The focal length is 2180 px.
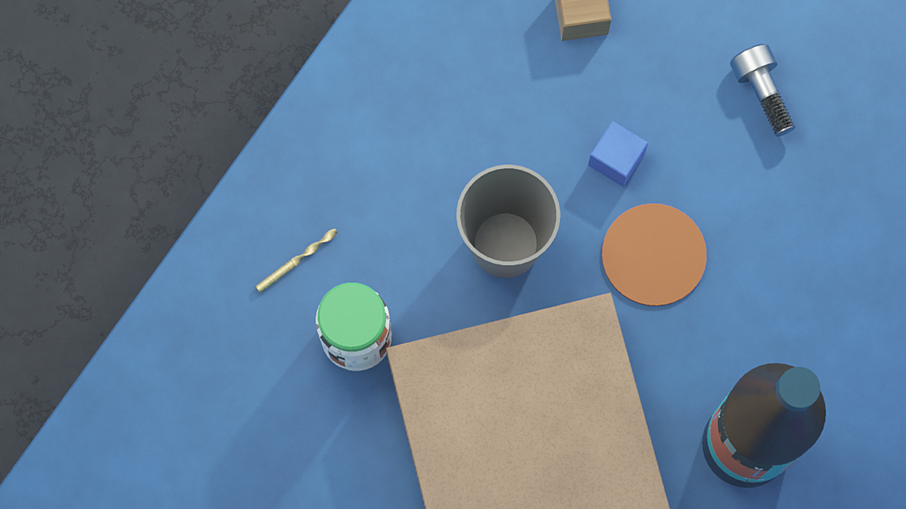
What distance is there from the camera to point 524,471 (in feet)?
5.929

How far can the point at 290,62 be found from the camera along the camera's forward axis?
2.905 meters

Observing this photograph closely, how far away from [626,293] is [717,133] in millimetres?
168

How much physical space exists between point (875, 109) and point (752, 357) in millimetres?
252

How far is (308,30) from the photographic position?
9.565 ft

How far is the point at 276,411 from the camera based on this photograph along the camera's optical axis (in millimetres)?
1883

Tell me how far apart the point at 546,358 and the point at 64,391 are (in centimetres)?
114.1

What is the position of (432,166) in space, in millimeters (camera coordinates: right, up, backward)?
(-18, 78, -1931)

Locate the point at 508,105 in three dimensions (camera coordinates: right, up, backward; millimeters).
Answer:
(49, 133, -1943)

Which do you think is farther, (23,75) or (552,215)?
(23,75)

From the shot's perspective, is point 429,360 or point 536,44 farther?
point 536,44

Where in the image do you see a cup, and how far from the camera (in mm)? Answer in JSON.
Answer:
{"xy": [507, 218], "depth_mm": 1916}

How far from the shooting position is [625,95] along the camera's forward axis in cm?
194.5

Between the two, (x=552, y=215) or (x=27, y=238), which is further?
(x=27, y=238)

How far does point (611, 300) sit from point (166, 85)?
1.207 metres

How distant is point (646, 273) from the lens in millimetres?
1905

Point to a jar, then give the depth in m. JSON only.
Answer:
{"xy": [354, 326], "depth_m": 1.799}

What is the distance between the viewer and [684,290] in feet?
6.237

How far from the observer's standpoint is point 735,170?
192.9cm
